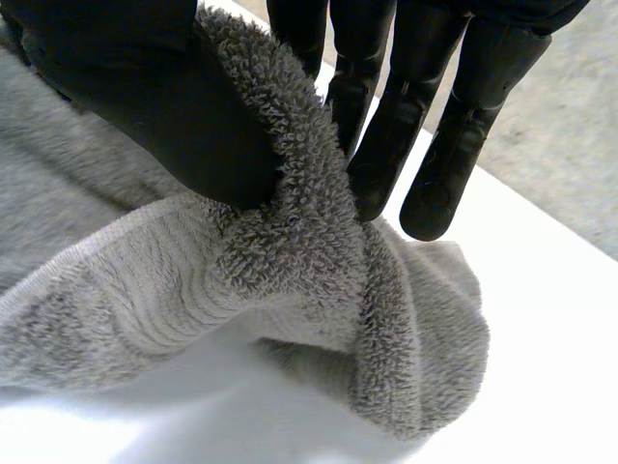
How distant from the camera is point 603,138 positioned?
0.548m

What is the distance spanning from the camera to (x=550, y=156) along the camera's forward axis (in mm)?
593

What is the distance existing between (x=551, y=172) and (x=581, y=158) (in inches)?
1.70

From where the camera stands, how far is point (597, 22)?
1.690 ft

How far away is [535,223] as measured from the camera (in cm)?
58.3

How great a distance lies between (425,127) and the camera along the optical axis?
0.690 meters

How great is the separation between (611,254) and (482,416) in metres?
0.416

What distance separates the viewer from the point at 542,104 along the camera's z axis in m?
0.579

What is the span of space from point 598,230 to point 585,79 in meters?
0.227

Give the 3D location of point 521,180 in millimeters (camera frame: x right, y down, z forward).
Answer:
(359, -81, 627)

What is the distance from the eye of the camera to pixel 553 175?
0.598m

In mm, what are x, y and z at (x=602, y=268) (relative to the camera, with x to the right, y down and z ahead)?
(435, 58, 553)

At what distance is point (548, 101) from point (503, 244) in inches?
9.51

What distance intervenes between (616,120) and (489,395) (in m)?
0.445

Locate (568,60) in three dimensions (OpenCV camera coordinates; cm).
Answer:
(38.0, -24.4, 54.5)

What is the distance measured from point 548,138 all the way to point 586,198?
0.108 m

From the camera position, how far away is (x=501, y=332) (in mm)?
414

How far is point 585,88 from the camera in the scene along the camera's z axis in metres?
0.543
